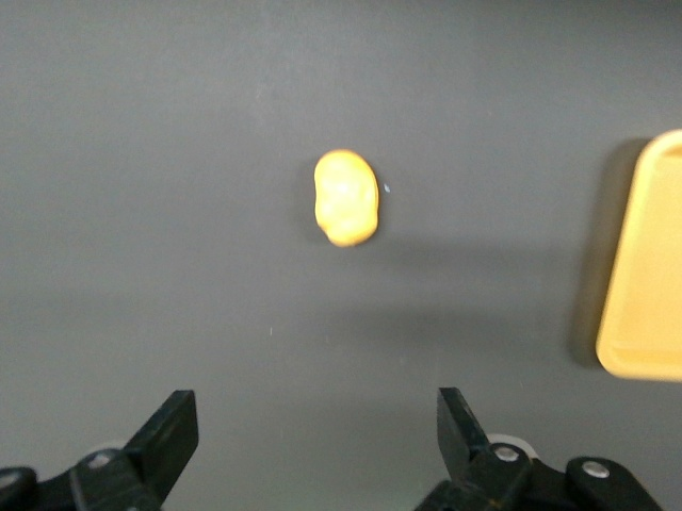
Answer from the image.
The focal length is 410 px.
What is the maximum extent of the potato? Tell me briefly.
Estimated 95 mm.
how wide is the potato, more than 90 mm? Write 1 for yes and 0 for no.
0
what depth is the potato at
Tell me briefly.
It's about 397 mm away.
